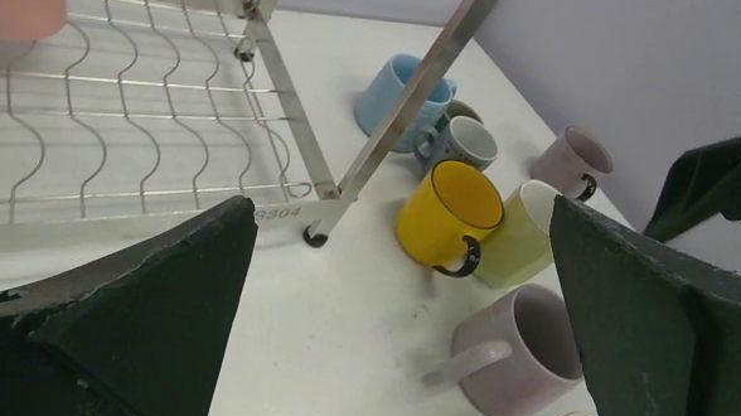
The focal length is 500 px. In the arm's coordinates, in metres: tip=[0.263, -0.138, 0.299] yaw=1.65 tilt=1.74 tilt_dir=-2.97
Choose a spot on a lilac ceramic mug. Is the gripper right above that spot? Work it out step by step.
Lilac ceramic mug: at (513, 362)
Spot straight below the gripper: below the picture
Error right in the picture ≈ 0.219 m
Error up in the picture ≈ 0.099 m
Picture right, in the arm's axes = (cos(yaw), sin(yaw)) = (cos(1.65), sin(1.65)) = (-0.079, 0.997)
Picture up, in the arm's axes = (-sin(yaw), cos(yaw)) = (-0.997, -0.079)
Move = error right × picture right + error up × picture up = 0.219 × (-0.079, 0.997) + 0.099 × (-0.997, -0.079) = (-0.116, 0.211) m
New position = tip + move = (0.263, -0.138) + (-0.116, 0.211) = (0.147, 0.073) m
Distance to move = √((-0.116)² + 0.211²) = 0.241 m
Lined up (within 0.02 m)? 0.241 ≥ 0.02, so no
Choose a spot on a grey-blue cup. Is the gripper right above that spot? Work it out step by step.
Grey-blue cup: at (466, 141)
Spot straight below the gripper: below the picture
Error right in the picture ≈ 0.187 m
Error up in the picture ≈ 0.353 m
Picture right, in the arm's axes = (cos(yaw), sin(yaw)) = (cos(1.65), sin(1.65)) = (-0.079, 0.997)
Picture up, in the arm's axes = (-sin(yaw), cos(yaw)) = (-0.997, -0.079)
Move = error right × picture right + error up × picture up = 0.187 × (-0.079, 0.997) + 0.353 × (-0.997, -0.079) = (-0.367, 0.159) m
New position = tip + move = (0.263, -0.138) + (-0.367, 0.159) = (-0.104, 0.021) m
Distance to move = √((-0.367)² + 0.159²) = 0.400 m
Lined up (within 0.02 m)? 0.400 ≥ 0.02, so no
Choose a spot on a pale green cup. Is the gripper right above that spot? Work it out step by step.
Pale green cup: at (517, 251)
Spot straight below the gripper: below the picture
Error right in the picture ≈ 0.242 m
Error up in the picture ≈ 0.221 m
Picture right, in the arm's axes = (cos(yaw), sin(yaw)) = (cos(1.65), sin(1.65)) = (-0.079, 0.997)
Picture up, in the arm's axes = (-sin(yaw), cos(yaw)) = (-0.997, -0.079)
Move = error right × picture right + error up × picture up = 0.242 × (-0.079, 0.997) + 0.221 × (-0.997, -0.079) = (-0.239, 0.224) m
New position = tip + move = (0.263, -0.138) + (-0.239, 0.224) = (0.024, 0.086) m
Distance to move = √((-0.239)² + 0.224²) = 0.328 m
Lined up (within 0.02 m)? 0.328 ≥ 0.02, so no
